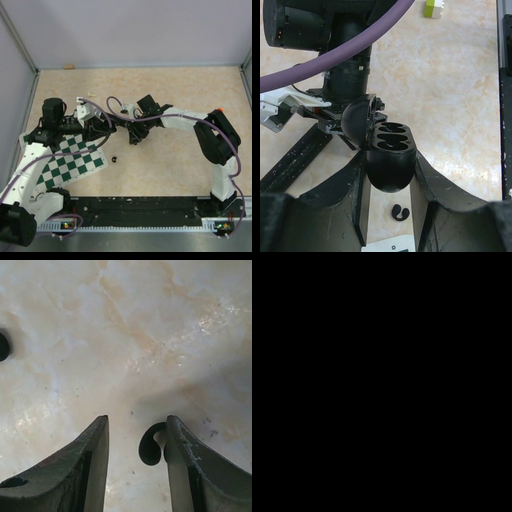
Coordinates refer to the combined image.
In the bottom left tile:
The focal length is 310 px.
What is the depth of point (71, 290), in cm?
16.8
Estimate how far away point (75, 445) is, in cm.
10.4
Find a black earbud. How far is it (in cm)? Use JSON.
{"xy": [150, 444], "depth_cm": 16.3}
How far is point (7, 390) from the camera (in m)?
0.20
